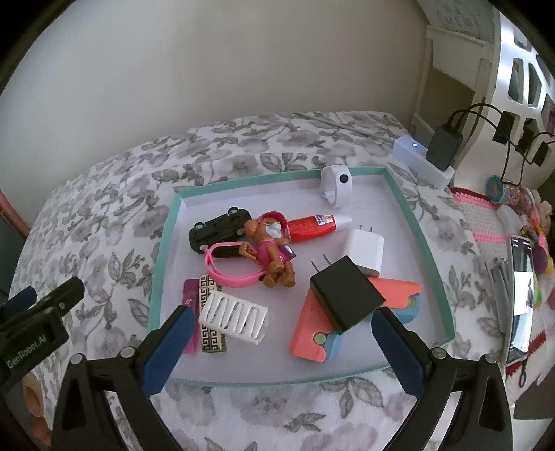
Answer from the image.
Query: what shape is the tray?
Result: rectangular with rounded corners
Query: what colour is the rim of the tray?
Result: pale green
Query: What's the depth of the white ribbed plastic hair clip at (234, 317) in this frame? Roughly is fine. Reply in plain English.
Result: In this image, the depth of the white ribbed plastic hair clip at (234, 317) is roughly 15cm.
Query: Which one's further back, the black square plug adapter at (345, 298) or the spot at pixel (168, 133)? Reply in plain English.
Result: For the black square plug adapter at (345, 298) versus the spot at pixel (168, 133), the deeper object is the spot at pixel (168, 133).
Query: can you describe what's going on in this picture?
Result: a shallow tray full of small odds and ends sits on a table with a grey and white floral cover. black gripper fingers reach in from the bottom corners, and some cables and other clutter are off to the right.
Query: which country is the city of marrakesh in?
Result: marrakesh is in morocco.
